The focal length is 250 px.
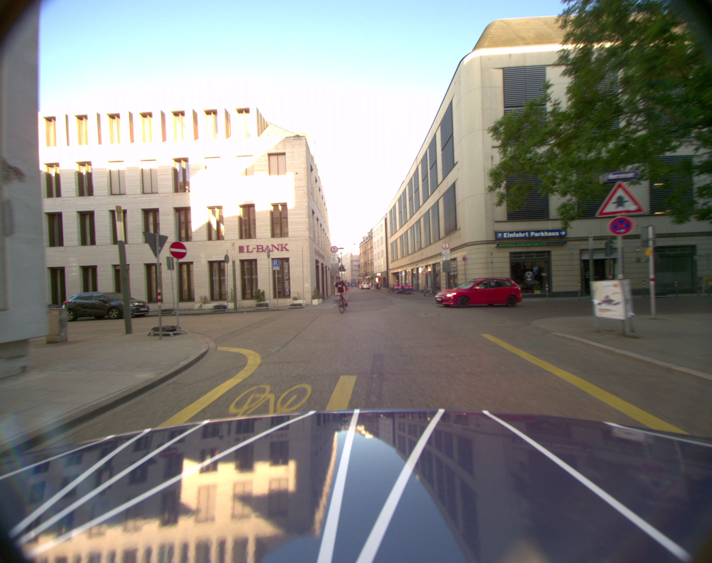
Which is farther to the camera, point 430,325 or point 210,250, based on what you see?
point 210,250

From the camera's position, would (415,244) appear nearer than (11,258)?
No

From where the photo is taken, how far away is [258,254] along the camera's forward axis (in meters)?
18.3

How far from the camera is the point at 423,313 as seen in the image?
34.6 ft

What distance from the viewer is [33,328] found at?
14.5ft

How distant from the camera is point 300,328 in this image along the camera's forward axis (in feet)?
30.8

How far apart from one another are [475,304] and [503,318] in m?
4.35

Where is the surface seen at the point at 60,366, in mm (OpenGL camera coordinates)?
(-6325, -1746, -5332)

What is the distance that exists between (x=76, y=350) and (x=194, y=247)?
1304cm

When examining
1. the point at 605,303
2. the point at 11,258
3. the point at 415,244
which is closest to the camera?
the point at 11,258

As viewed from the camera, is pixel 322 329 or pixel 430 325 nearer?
pixel 430 325

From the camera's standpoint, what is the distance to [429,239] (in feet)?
95.8

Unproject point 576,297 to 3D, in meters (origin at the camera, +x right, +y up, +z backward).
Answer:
(13.55, -0.84, -15.47)

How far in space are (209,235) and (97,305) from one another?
24.9 feet

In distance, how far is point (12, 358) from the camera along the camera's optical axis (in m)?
4.27

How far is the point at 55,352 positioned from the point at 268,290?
1175 cm

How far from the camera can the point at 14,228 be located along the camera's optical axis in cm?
425

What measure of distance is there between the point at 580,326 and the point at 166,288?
76.6ft

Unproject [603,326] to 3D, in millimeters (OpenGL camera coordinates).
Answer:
(6373, -1086, -6485)

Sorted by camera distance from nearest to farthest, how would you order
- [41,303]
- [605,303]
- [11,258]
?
[11,258]
[41,303]
[605,303]

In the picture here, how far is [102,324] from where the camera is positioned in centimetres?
1294

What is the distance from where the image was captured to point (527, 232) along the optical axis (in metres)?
17.7

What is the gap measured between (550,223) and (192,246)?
25.9 meters
